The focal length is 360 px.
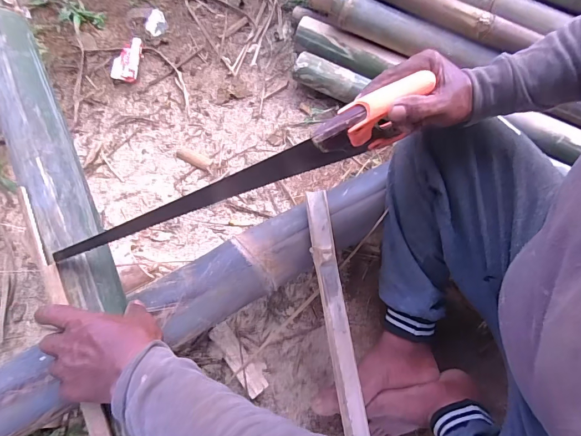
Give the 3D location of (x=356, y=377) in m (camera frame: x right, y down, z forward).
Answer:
(0.094, 0.228, 0.497)

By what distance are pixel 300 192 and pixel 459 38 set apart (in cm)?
39.6

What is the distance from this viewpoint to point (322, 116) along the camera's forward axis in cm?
74.3

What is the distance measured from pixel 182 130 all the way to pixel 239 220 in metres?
0.225

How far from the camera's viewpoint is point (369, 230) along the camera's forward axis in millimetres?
572

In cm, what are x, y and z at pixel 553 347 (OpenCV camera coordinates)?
(16.7, 8.2, 21.2)

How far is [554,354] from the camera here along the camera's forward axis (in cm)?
20.9

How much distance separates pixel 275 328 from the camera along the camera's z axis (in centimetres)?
61.9

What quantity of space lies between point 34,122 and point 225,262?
0.286m

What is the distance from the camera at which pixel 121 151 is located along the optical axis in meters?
0.767

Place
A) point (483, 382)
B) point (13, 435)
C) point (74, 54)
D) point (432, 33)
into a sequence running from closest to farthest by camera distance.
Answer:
point (13, 435)
point (483, 382)
point (432, 33)
point (74, 54)

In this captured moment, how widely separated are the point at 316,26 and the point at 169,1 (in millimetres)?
364

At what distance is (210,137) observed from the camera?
75.6 cm

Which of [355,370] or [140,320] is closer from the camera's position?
[140,320]

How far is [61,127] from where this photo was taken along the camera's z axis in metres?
0.498

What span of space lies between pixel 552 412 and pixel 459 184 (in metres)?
0.313

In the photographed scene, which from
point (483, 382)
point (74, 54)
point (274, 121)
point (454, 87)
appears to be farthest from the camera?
point (74, 54)

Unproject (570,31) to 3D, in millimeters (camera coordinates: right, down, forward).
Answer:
(290, -191, 367)

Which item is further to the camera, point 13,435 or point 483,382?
point 483,382

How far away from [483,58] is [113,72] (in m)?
0.719

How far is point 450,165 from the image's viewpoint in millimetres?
457

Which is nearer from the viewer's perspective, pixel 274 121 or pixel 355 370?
pixel 355 370

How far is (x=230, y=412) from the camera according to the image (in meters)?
0.258
